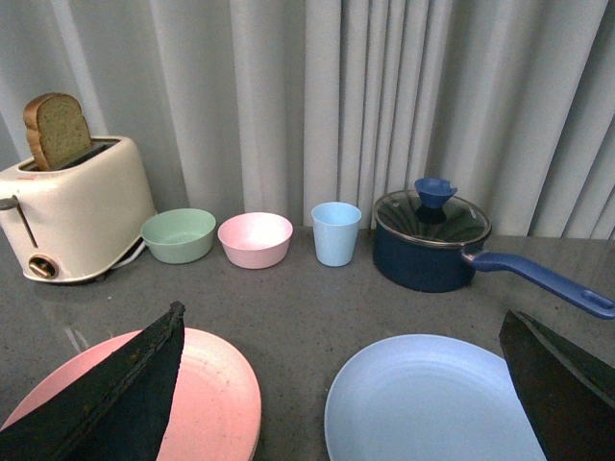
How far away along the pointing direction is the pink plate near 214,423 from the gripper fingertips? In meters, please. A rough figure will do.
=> Still 0.14 m.
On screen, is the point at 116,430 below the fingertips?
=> Yes.
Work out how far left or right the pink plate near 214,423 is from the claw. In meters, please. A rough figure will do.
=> 0.09 m to the left or so.
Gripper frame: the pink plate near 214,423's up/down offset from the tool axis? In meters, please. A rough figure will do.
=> 0.26 m down.
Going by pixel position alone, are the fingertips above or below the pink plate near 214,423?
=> In the picture, the fingertips are above the pink plate near 214,423.
